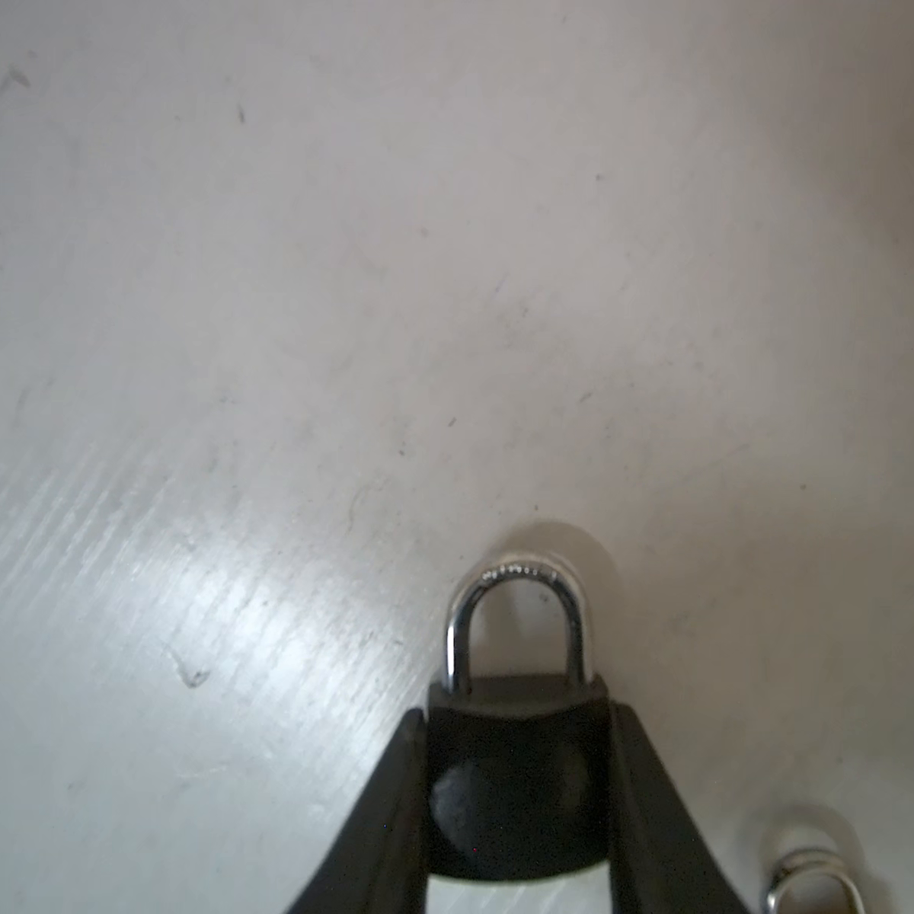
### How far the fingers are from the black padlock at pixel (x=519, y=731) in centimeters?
1.1 cm in a straight line.

